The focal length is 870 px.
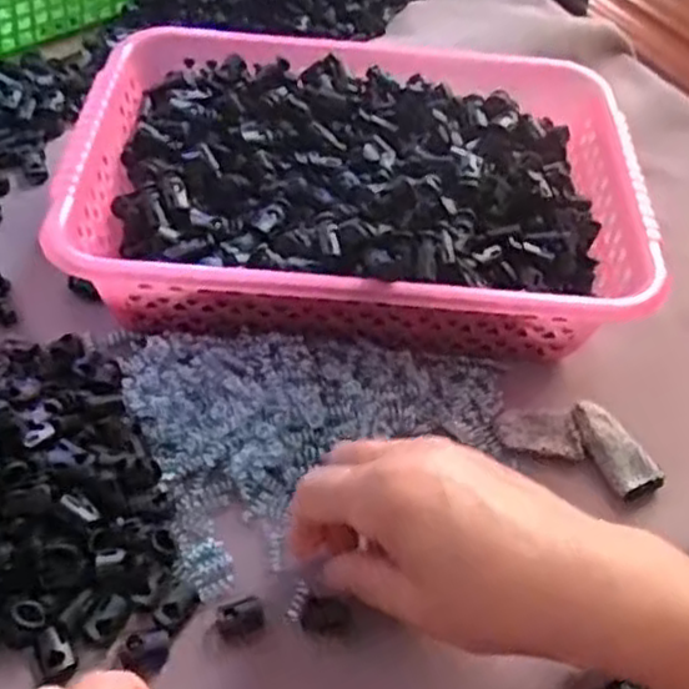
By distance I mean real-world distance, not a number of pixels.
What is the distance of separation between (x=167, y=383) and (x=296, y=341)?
0.222 feet

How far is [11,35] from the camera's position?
2.052 ft

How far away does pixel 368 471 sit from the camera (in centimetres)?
32.9

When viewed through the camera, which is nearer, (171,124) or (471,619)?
(471,619)

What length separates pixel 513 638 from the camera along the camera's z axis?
314mm

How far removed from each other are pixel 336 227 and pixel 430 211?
5.0cm

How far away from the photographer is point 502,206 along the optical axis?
0.478m

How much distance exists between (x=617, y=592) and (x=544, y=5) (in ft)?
1.911

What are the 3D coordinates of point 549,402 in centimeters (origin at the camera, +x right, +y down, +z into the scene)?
(10.9, 3.1, 46.5)

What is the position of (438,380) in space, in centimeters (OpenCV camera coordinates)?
(5.0, 1.9, 45.9)

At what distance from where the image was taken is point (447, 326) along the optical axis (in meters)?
0.448

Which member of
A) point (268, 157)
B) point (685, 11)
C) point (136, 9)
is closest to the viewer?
point (268, 157)

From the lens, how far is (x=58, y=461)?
14.93 inches

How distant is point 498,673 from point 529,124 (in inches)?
12.62

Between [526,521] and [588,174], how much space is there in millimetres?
271

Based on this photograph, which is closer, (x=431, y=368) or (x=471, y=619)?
(x=471, y=619)

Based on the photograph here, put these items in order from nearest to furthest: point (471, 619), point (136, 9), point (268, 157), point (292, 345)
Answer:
point (471, 619) < point (292, 345) < point (268, 157) < point (136, 9)

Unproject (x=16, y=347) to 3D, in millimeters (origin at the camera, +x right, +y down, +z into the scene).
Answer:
(-171, 2, 455)

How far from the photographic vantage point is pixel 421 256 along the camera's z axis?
0.419 m

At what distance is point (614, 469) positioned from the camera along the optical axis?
1.422 feet

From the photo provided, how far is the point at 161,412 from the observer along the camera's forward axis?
1.402ft

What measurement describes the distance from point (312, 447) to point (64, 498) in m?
0.116
